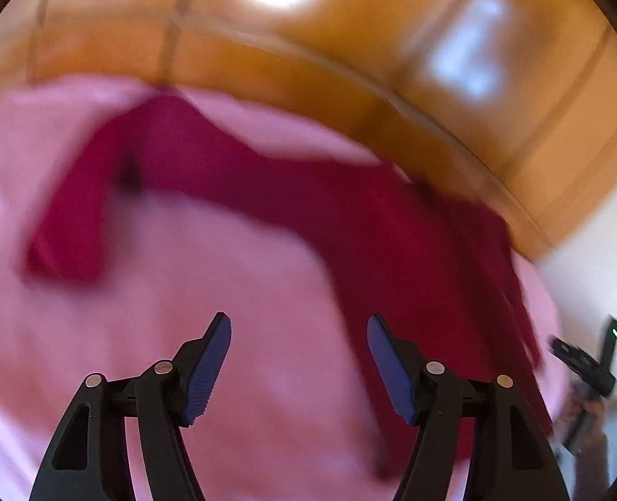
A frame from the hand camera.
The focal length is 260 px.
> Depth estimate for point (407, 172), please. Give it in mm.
Around 538 mm
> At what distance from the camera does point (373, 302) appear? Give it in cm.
Around 25.6 cm
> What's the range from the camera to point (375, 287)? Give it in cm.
Around 26.9 cm
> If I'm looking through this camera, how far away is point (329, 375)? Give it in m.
Around 0.194 m
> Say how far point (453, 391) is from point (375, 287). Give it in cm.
Around 20.8 cm
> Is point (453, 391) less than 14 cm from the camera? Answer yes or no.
Yes
